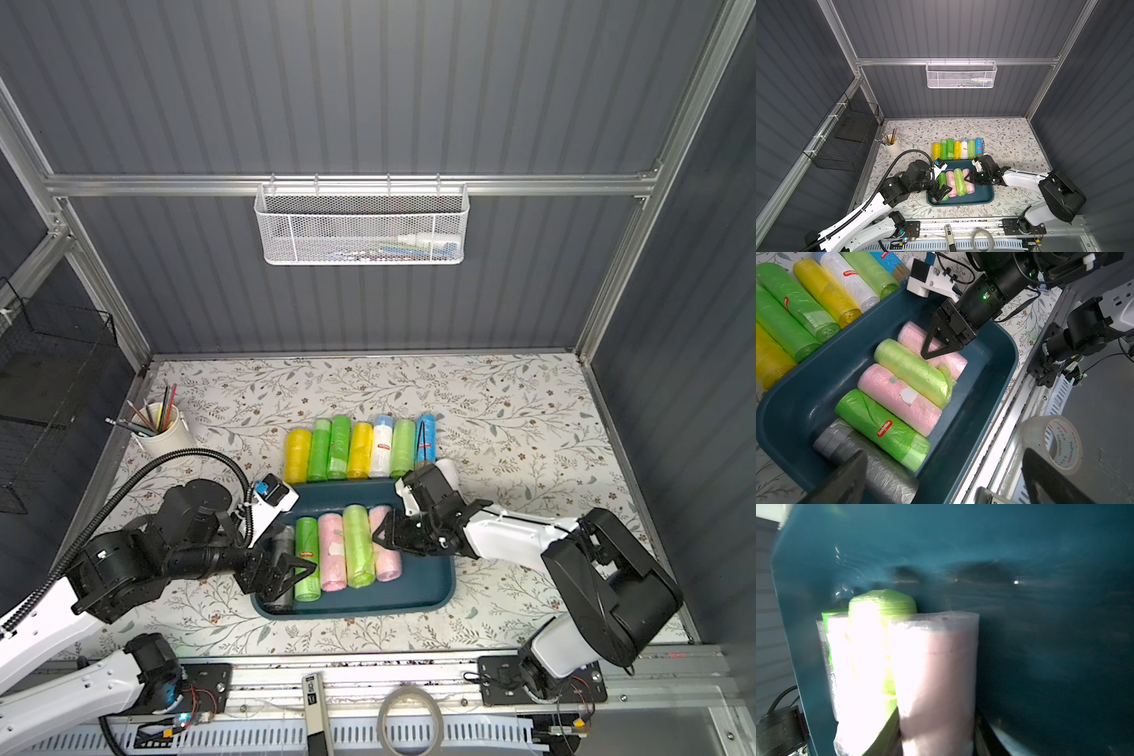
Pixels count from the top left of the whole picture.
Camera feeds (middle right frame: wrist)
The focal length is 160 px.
The forward offset of the pink roll @ x=900, y=398 from the gripper's fingertips along the gripper's pointing direction is 12.2 centimetres.
The tape roll @ x=1059, y=441 lies to the gripper's right.
The arm's lateral step to align the jaws with the storage box @ x=817, y=378 is 18.3 centimetres to the left.
Only counting the approach direction, the green roll @ x=880, y=422 is forward of the fingertip plane by 10.6 centimetres.
From the viewpoint of this photo, the tape roll @ x=1059, y=441 is 33.2 centimetres away.
The axial distance from the jaws to the storage box @ x=817, y=378 is 13.4 centimetres.
